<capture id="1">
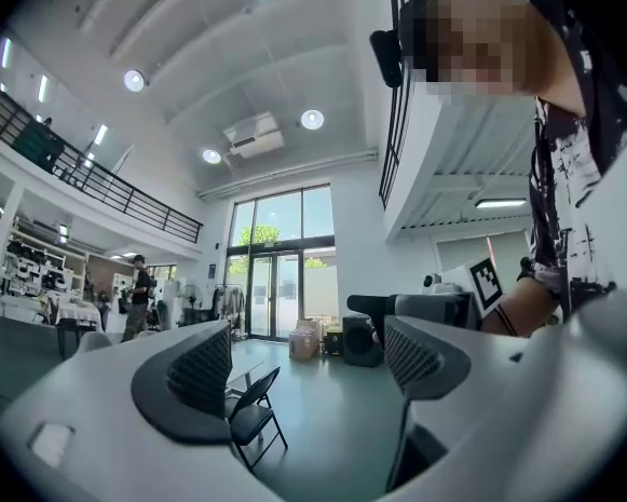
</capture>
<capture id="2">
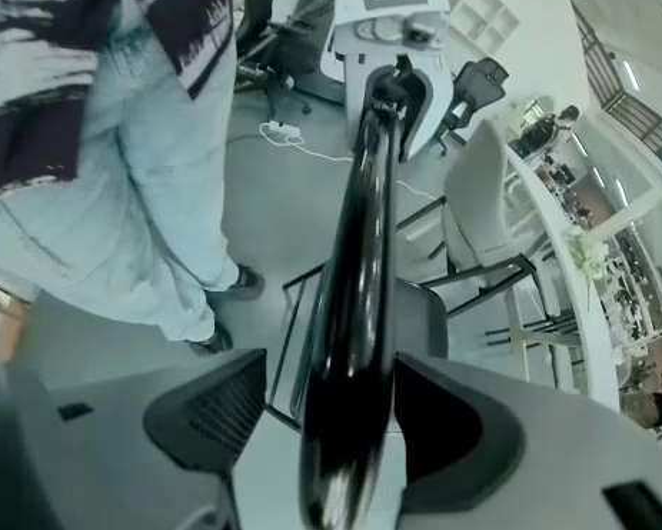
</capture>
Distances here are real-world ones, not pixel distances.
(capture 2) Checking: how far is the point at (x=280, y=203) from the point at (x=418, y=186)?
127 cm
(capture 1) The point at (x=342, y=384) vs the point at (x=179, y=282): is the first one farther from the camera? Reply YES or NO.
NO
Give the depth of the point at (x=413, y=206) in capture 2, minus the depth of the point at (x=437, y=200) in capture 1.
-77 cm
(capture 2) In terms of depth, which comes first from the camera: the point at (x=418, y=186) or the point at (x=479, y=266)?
the point at (x=479, y=266)
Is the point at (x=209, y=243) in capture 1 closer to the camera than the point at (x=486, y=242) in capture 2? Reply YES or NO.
NO
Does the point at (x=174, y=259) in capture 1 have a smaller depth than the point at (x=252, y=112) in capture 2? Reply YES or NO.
NO
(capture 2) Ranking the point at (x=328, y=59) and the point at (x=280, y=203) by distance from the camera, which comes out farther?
the point at (x=328, y=59)
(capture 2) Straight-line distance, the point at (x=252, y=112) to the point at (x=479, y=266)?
170 cm
